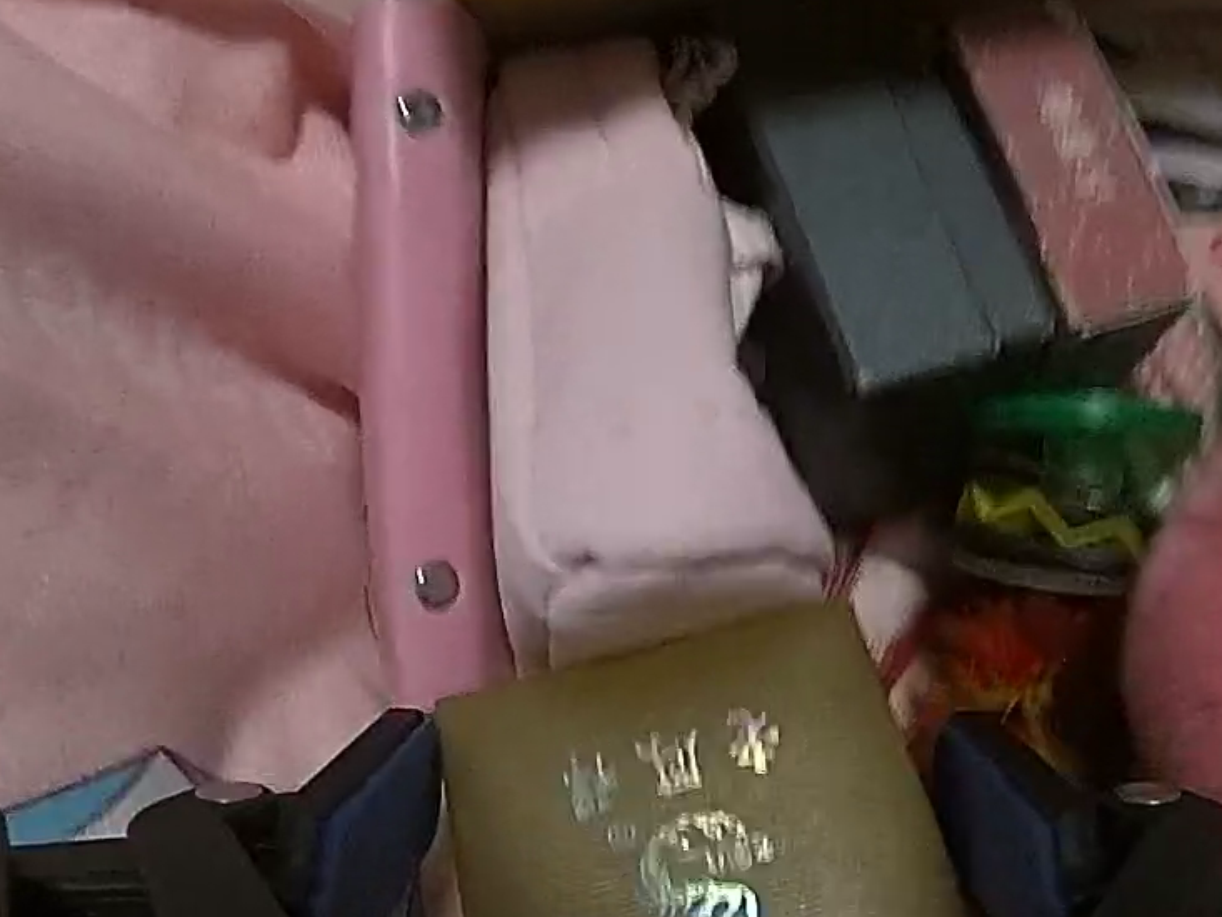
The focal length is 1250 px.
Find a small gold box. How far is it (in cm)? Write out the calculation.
Location: (706, 851)
Endpoints: (461, 904), (937, 826)
Size in the image = sqrt((937 - 461)^2 + (904 - 826)^2) = 482 px
Real size ≈ 5.0 cm
Depth = focal length * real size / size in the image = 1250 * 5.0 / 482 = 13.0 cm
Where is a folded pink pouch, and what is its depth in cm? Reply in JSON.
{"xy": [639, 367], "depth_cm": 16.2}
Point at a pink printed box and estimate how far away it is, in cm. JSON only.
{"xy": [1072, 182], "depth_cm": 18.3}
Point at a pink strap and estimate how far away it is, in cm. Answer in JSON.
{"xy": [422, 330], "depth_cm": 17.5}
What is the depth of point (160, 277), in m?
0.18
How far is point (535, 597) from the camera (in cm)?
15.5
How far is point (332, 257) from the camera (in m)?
0.21
